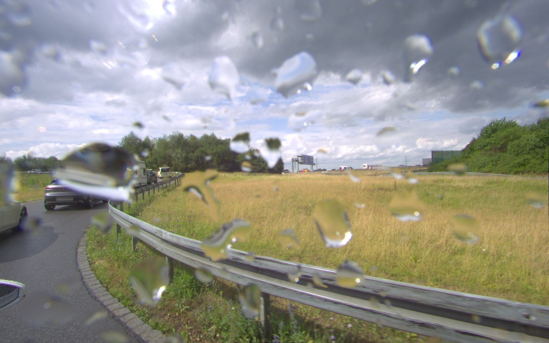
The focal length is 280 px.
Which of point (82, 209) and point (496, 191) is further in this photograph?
point (496, 191)

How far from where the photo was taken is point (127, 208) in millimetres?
12143

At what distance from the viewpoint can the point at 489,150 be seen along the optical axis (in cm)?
5755

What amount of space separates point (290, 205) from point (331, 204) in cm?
291

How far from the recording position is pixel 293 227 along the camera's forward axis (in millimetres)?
9083

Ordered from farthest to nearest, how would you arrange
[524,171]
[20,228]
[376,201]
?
[524,171] > [376,201] > [20,228]

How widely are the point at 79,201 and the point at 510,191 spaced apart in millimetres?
28836

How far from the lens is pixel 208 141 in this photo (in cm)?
7900

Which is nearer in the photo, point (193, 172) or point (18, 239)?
point (18, 239)

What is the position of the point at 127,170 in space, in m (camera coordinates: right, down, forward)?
(-12.30, -0.50, 23.37)

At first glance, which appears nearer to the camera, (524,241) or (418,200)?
(524,241)

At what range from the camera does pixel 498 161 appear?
4990cm

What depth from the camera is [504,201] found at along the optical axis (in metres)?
17.8

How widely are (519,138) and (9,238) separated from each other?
68.2 metres

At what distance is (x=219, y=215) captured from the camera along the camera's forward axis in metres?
10.3

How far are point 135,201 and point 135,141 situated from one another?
242 feet

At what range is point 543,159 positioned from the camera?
44.7 m

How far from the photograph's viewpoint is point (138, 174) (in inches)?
1008

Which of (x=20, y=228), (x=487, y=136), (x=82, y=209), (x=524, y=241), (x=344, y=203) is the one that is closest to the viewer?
(x=524, y=241)

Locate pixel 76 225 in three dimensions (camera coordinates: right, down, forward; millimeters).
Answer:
(-6297, 1495, 8926)

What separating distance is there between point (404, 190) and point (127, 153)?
249ft

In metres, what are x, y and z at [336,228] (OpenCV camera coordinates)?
(2.04, 1.65, 9.28)

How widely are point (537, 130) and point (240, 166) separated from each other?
65.1 metres
